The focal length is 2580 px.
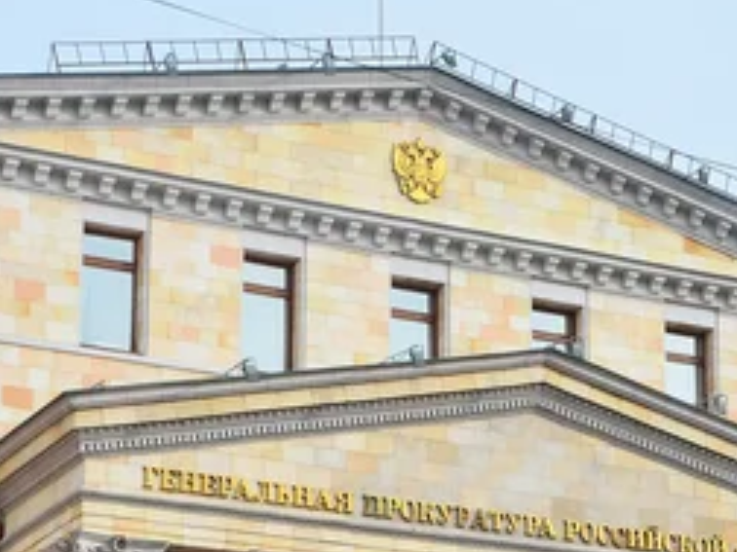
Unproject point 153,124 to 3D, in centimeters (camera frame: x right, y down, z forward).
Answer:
(-365, -258, 4418)

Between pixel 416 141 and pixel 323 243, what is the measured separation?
2974 mm

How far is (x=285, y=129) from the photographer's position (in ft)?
149

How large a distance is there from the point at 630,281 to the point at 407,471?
950cm

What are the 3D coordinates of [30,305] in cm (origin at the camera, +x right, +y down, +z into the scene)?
(-549, 48, 4224)

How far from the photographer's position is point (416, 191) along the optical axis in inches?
1820

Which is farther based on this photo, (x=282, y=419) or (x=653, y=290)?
(x=653, y=290)

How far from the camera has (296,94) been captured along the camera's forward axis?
45.3m

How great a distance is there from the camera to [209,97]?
4459cm

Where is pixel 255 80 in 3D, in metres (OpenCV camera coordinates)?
(-1.94, -3.38, 44.78)

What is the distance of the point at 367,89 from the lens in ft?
151

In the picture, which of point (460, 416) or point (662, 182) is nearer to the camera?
point (460, 416)

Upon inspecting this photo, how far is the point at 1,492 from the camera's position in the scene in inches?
1576

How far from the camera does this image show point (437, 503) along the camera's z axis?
130 ft

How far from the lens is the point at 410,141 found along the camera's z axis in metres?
46.5

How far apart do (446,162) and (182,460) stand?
10.8 m

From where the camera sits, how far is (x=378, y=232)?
149ft

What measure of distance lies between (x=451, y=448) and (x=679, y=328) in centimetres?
948

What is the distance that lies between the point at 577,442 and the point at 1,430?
30.1 feet

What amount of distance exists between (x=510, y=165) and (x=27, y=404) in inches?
421

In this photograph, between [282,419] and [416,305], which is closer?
[282,419]
